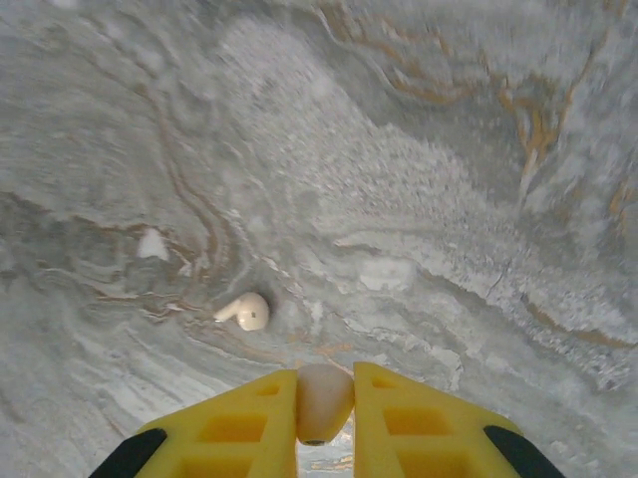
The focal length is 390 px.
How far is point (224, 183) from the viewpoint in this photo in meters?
0.203

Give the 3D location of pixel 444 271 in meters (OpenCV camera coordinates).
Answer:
(0.052, 0.013, 0.163)

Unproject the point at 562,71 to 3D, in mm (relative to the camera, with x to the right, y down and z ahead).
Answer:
(93, -65, 148)

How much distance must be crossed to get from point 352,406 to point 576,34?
15.8cm

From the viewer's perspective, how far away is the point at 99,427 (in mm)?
235

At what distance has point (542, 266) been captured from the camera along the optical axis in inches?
5.89

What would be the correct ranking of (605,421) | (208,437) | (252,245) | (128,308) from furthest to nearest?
1. (128,308)
2. (252,245)
3. (605,421)
4. (208,437)

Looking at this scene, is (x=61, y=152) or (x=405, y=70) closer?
(x=405, y=70)

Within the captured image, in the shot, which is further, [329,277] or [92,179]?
[92,179]

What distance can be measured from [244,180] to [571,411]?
17.2cm

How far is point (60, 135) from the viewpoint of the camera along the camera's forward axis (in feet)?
0.816

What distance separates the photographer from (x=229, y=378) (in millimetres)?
201

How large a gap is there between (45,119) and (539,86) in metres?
0.287

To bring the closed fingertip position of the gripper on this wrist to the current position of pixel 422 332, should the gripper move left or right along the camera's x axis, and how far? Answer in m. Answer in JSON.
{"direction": "right", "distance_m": 0.042}

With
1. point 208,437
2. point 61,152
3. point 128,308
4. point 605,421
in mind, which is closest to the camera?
point 208,437

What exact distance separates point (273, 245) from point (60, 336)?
0.542 ft

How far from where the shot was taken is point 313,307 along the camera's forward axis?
0.184 m

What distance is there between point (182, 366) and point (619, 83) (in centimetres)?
23.5

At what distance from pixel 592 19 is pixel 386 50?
7.8cm

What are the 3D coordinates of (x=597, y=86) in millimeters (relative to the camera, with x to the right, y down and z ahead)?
(103, -57, 144)

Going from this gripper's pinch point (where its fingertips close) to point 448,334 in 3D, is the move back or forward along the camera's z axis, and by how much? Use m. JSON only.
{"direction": "forward", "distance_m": 0.069}

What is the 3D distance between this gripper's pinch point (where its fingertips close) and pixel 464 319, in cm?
8.9

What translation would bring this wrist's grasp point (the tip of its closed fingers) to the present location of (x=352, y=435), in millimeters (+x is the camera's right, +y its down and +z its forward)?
(14, 54, 84)

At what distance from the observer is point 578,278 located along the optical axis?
145mm

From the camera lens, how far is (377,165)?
174mm

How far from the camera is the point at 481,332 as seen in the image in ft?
0.517
